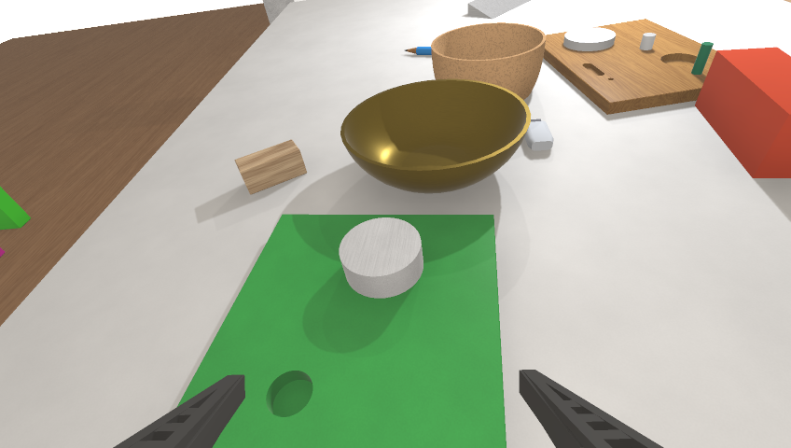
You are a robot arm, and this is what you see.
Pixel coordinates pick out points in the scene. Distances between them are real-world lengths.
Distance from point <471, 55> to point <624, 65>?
15.6 cm
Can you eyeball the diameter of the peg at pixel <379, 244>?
4.6 cm
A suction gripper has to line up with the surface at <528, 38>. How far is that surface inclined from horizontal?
88°
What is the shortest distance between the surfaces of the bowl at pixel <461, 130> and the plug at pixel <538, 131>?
2.3 cm
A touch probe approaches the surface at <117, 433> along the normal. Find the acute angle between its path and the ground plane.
90°
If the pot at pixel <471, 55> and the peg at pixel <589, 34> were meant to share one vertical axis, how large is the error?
14.4 cm
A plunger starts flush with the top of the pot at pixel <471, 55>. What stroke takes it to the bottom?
4.6 cm
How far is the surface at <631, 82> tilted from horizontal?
0°
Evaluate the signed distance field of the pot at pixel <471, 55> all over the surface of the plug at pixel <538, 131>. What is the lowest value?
4.0 cm
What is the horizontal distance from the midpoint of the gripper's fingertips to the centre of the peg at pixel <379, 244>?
9.8 cm
